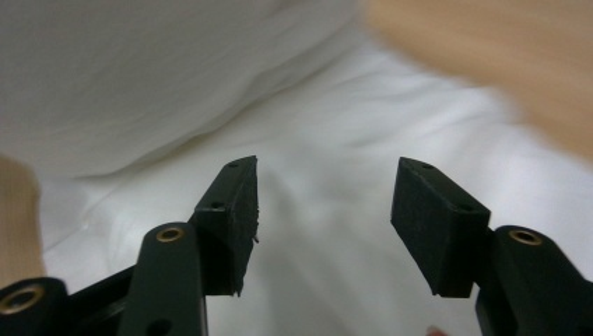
Depth to the cloth at column 315, row 105, please. (Unit: centimeters) Tell me briefly. It's about 21.7 cm away.
The spot at pixel column 83, row 310 or the spot at pixel column 416, row 276, farther from camera? Tell me briefly. The spot at pixel column 416, row 276 is more distant.
From the camera, how far is the spot at pixel column 332, row 156 in centimeters? Tell me briefly. 18.4 cm from the camera.
Who's closer to the camera, the spot at pixel column 561, row 144 or the spot at pixel column 427, row 35? Tell me briefly. Going with the spot at pixel column 561, row 144.
whether the spot at pixel column 543, row 139 is farther from the viewer than the spot at pixel column 495, row 79 no
